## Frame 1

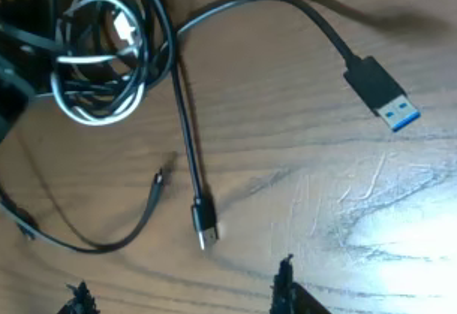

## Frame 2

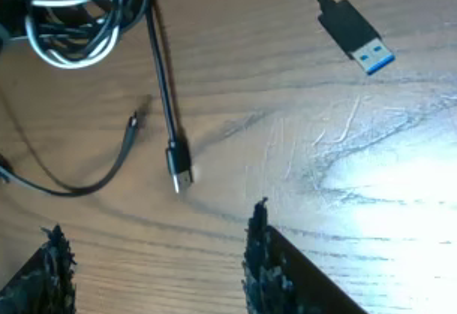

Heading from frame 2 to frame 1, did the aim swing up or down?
up
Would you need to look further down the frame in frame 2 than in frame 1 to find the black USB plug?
no
